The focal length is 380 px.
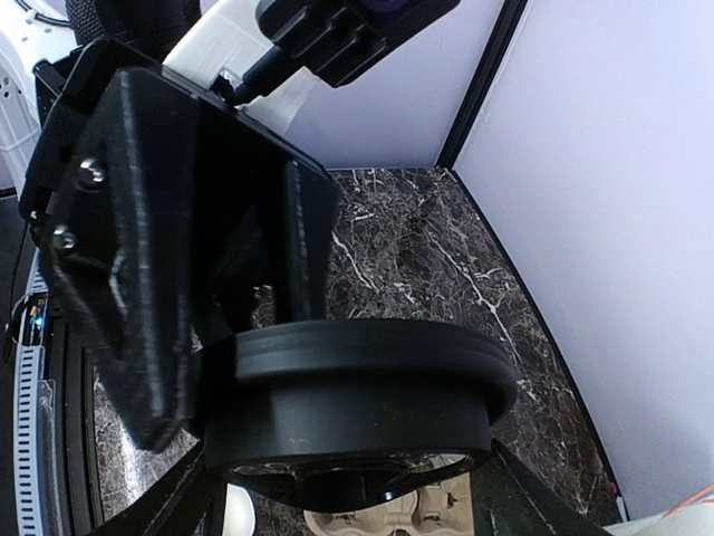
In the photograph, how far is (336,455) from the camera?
0.062m

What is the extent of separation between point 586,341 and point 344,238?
1.477 ft

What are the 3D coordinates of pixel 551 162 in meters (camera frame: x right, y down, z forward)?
(0.358, -0.185, 0.586)

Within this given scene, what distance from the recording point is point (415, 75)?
26.47 inches

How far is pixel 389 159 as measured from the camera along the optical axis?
2.765ft

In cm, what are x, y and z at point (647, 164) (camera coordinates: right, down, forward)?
(42.4, -14.6, 41.0)

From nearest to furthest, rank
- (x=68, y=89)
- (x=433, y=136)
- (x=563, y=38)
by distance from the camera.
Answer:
1. (x=68, y=89)
2. (x=563, y=38)
3. (x=433, y=136)

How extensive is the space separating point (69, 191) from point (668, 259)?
1.983ft

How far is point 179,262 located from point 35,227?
7.1cm

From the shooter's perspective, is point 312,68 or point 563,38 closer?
point 312,68

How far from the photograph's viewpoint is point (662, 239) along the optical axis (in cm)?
40.4

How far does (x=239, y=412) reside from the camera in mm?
68

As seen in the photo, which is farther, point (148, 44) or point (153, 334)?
point (148, 44)

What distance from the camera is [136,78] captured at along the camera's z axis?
71 millimetres

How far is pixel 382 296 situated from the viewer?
58.4 cm

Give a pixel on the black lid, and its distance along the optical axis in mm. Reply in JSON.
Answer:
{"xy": [357, 391], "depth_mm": 65}

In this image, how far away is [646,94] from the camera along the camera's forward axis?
0.384 meters

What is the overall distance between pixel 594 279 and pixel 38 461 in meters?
0.836
